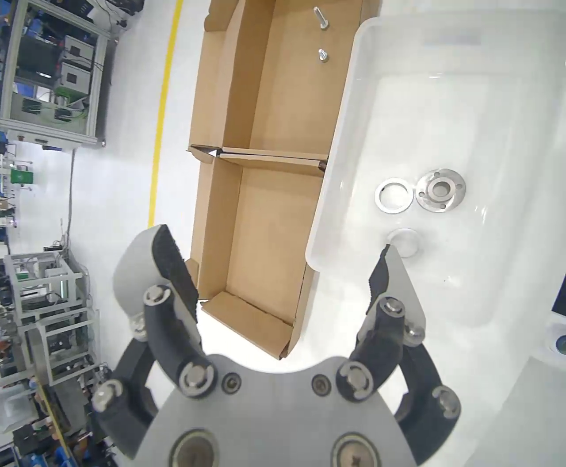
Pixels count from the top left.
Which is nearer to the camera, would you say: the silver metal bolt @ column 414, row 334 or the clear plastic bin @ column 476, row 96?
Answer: the silver metal bolt
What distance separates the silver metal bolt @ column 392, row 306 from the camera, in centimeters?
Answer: ~8.1 centimeters
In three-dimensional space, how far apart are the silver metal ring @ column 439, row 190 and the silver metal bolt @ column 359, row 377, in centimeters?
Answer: ~29.5 centimeters
